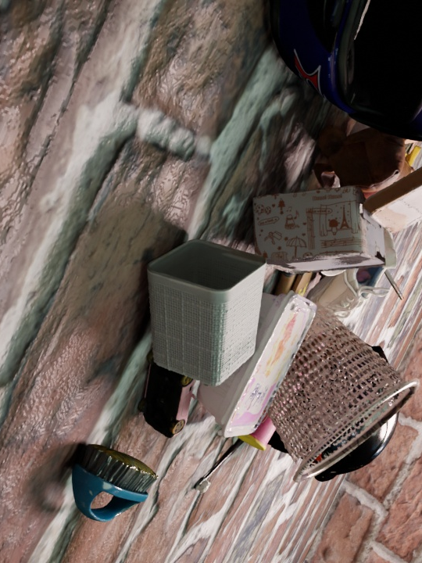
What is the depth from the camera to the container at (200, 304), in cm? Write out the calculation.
Edge pixels: (206, 241), (206, 385)
Real span across the line of sight: about 14.2 cm
Span in pixels = 385 - 241 = 144 px
Focal length: about 720 px
Distance from the camera = focal length * real span / span in pixels = 720 * 14.2 / 144 = 71.0 cm
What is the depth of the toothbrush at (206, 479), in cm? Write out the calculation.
Edge pixels: (243, 441), (197, 490)
Real span across the line of sight: about 11.3 cm
Span in pixels = sqrt((243 - 197)^2 + (490 - 441)^2) = 67 px
Distance from the camera = focal length * real span / span in pixels = 720 * 11.3 / 67 = 121.4 cm
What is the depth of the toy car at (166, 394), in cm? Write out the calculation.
Edge pixels: (150, 351), (171, 437)
Real span across the line of sight: about 9.6 cm
Span in pixels = sqrt((171 - 150)^2 + (437 - 351)^2) = 89 px
Distance from the camera = focal length * real span / span in pixels = 720 * 9.6 / 89 = 77.7 cm
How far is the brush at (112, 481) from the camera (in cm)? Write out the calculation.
Edge pixels: (71, 478), (156, 478)
Real span across the line of sight: about 9.0 cm
Span in pixels = 156 - 71 = 85 px
Distance from the camera = focal length * real span / span in pixels = 720 * 9.0 / 85 = 76.2 cm
